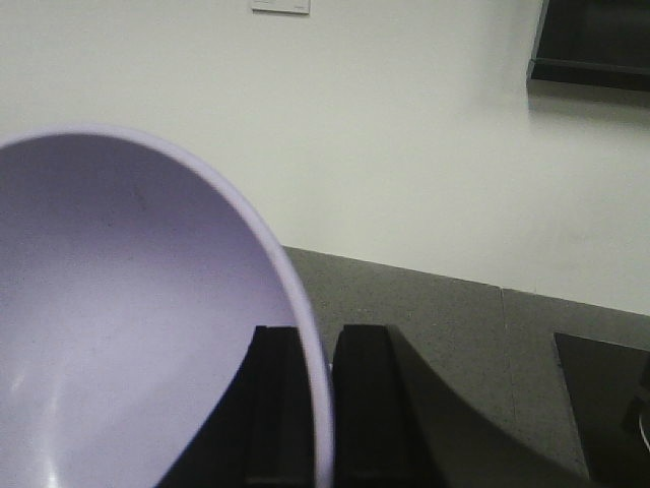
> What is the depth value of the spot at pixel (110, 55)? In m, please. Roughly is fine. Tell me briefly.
The spot at pixel (110, 55) has a depth from the camera of 0.80 m.
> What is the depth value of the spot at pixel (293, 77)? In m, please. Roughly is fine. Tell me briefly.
The spot at pixel (293, 77) has a depth from the camera of 0.73 m.
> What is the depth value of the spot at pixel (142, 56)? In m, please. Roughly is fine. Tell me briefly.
The spot at pixel (142, 56) has a depth from the camera of 0.78 m.
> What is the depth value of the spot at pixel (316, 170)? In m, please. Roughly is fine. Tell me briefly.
The spot at pixel (316, 170) has a depth from the camera of 0.78 m.
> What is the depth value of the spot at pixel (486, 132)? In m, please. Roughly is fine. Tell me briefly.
The spot at pixel (486, 132) has a depth from the camera of 0.69 m.
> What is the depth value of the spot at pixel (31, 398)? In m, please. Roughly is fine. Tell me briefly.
The spot at pixel (31, 398) has a depth from the camera of 0.15 m.
